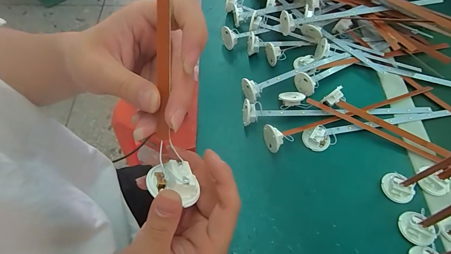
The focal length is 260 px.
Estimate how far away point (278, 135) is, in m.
0.37
